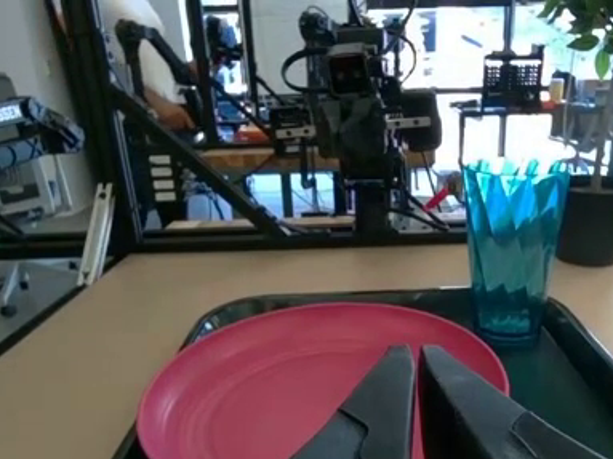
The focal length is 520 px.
the cup located at (514, 191) - width (cm): 7
